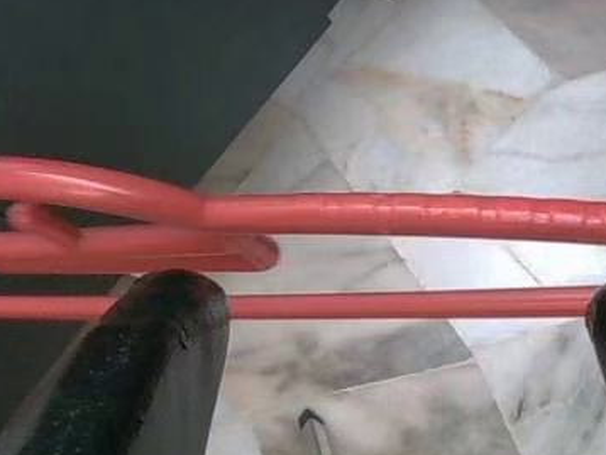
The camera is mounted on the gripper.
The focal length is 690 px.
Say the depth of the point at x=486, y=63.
93.6 centimeters.
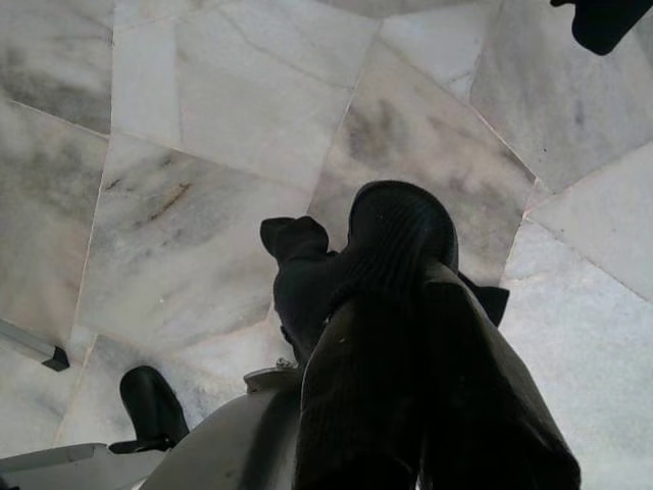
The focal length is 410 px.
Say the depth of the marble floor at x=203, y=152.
65.9 centimeters.
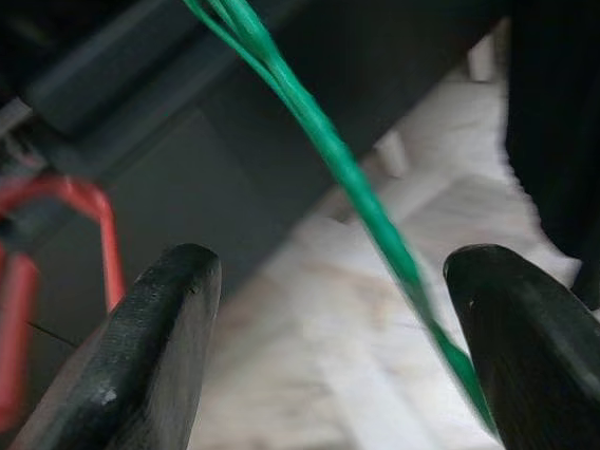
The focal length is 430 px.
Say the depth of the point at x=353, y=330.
88.2 centimeters.
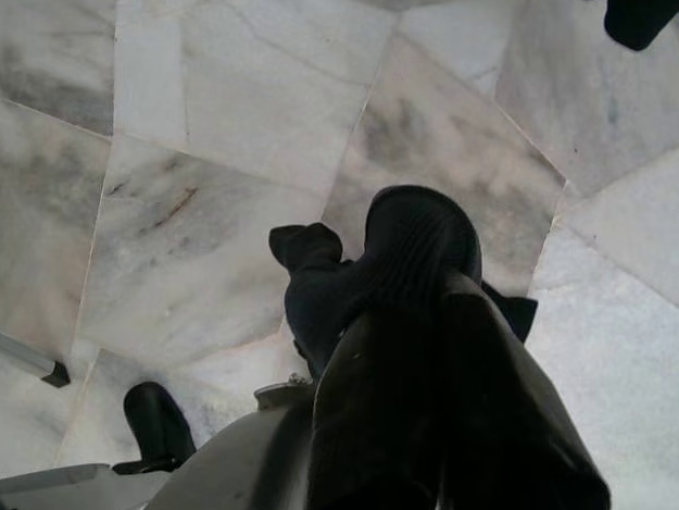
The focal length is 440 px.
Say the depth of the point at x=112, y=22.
69.1 centimeters.
